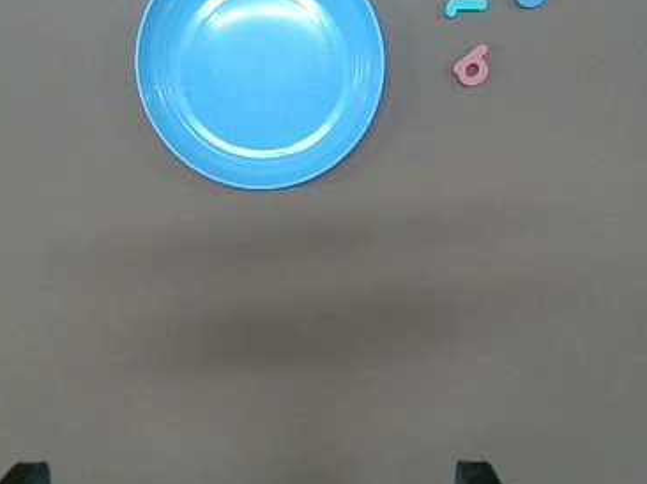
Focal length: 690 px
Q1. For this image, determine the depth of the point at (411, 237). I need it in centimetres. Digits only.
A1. 60.2

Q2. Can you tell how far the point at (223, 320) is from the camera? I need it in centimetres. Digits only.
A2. 61.8

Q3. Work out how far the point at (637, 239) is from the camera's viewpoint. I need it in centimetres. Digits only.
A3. 60.6

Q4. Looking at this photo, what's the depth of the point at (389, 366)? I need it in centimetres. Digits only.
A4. 63.3

